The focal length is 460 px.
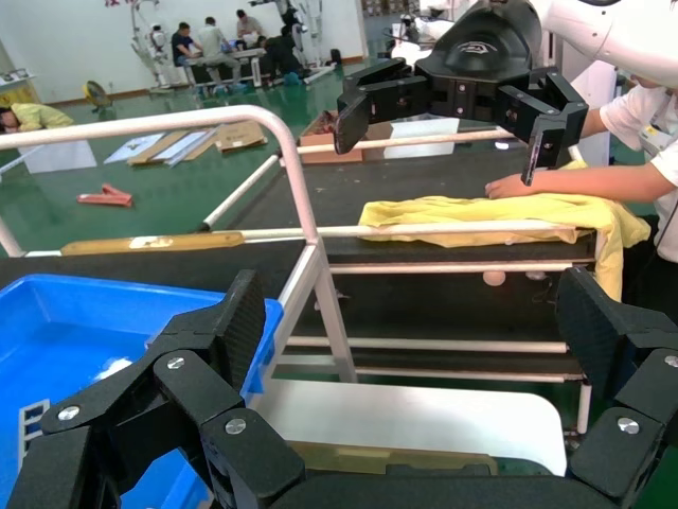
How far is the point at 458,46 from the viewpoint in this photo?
1.052 ft

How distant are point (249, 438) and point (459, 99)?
287 mm

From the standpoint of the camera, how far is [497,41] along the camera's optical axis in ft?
1.039

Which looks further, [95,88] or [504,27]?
[95,88]

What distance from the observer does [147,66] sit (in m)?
6.122

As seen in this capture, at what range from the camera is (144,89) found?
20.607ft

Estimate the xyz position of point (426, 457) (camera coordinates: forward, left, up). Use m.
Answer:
(0.650, -0.127, -0.293)

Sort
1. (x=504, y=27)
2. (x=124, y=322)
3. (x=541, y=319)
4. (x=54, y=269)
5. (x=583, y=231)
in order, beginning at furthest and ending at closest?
(x=541, y=319), (x=583, y=231), (x=54, y=269), (x=124, y=322), (x=504, y=27)

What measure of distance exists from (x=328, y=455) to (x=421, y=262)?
24.66 inches

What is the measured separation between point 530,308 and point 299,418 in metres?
1.075

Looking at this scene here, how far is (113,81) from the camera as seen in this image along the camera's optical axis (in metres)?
6.211

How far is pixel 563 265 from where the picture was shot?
1.124 m

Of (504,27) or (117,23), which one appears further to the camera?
(117,23)

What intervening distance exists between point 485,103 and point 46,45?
7.135 metres

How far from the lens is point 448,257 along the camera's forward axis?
46.87 inches

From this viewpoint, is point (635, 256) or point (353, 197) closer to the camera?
point (635, 256)

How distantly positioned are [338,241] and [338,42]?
5.266 meters

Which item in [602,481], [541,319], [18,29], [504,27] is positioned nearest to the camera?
[602,481]

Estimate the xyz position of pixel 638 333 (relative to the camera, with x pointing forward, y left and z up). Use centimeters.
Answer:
(10.9, -7.6, -2.0)

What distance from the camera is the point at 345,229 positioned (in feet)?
4.168

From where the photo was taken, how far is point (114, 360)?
57.9 centimetres

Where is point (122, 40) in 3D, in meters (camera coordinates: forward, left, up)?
(5.972, 2.658, 2.641)

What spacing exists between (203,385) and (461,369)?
1.397m
